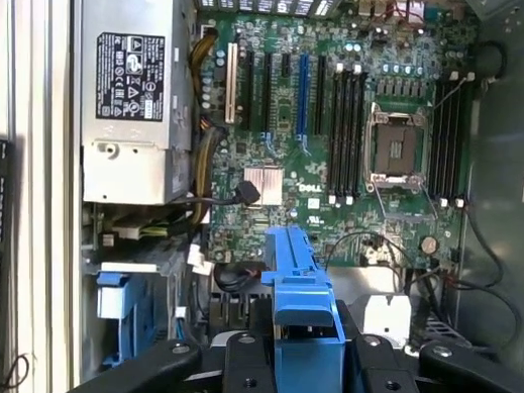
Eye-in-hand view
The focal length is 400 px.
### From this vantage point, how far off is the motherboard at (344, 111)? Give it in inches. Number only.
18.2

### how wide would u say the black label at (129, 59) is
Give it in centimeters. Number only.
4.9

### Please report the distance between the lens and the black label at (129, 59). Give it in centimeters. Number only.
30.0

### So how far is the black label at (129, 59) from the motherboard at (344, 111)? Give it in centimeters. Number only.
25.3

